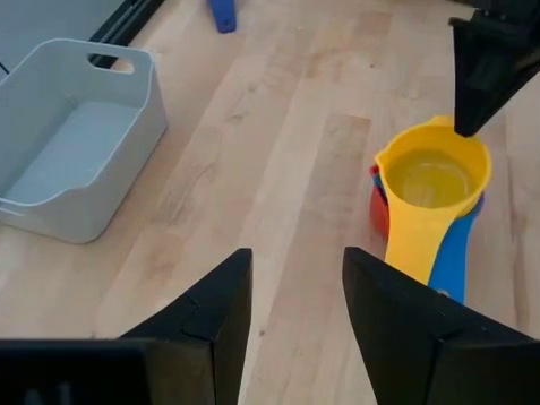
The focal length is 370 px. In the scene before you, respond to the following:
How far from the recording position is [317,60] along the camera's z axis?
47.5 cm

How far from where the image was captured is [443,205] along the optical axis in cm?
31.0

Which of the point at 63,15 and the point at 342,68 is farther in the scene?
the point at 63,15

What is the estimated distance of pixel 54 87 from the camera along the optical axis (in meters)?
0.409

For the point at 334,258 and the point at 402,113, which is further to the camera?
the point at 402,113

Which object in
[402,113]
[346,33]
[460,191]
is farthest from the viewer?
[346,33]

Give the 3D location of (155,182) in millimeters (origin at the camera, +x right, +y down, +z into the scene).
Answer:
(-119, -21, 381)

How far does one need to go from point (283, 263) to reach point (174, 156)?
172mm

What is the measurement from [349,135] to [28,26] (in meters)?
2.360

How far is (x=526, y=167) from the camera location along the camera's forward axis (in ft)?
1.195

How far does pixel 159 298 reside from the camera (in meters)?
0.312

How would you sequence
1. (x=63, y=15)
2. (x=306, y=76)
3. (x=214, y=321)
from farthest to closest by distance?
(x=63, y=15) > (x=306, y=76) > (x=214, y=321)

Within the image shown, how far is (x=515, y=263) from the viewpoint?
0.311m

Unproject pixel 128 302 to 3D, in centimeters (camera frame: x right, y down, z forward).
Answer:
(-12.1, 8.6, 31.1)

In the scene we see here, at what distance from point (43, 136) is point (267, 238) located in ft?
0.932

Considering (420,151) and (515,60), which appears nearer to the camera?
(515,60)

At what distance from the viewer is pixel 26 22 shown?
2.055 metres

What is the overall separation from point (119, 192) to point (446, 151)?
0.982ft

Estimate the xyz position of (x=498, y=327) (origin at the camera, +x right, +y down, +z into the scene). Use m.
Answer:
(0.039, 0.021, 0.061)

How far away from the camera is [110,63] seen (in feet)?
1.474

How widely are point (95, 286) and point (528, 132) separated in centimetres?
45.9

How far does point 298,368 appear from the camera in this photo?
0.275 meters

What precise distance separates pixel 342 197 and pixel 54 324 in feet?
0.915
